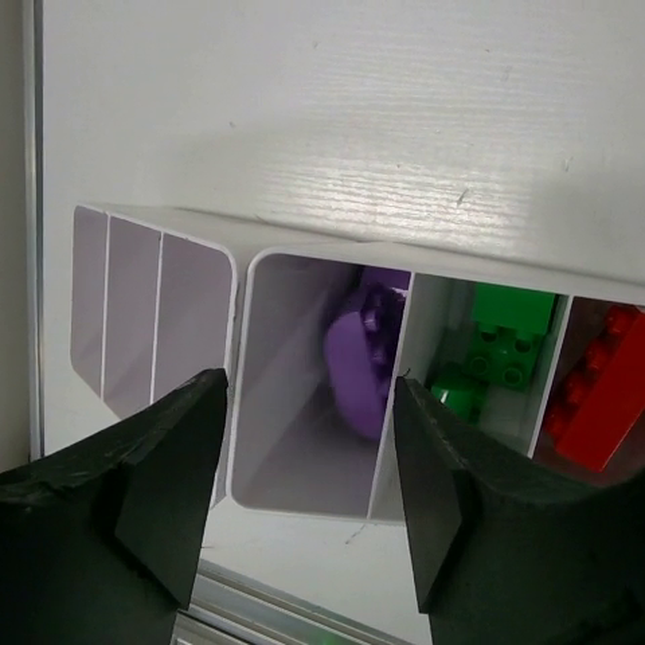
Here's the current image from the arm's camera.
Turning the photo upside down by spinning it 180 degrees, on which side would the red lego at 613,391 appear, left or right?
Left
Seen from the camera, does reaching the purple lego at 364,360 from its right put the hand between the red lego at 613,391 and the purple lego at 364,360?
Yes
